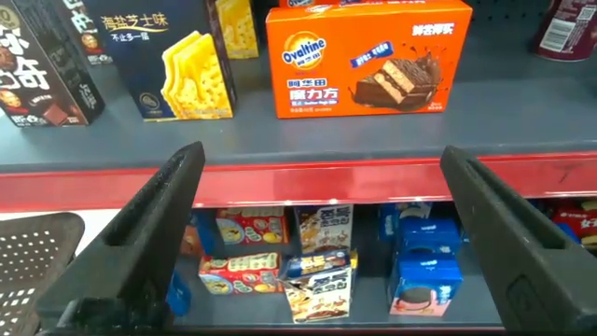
the grey metal shelf at <374, 131> depth from viewpoint: 293 mm.
orange cardboard box in view: Yes.
depth reading for the spot at <273, 263>: 544 mm.
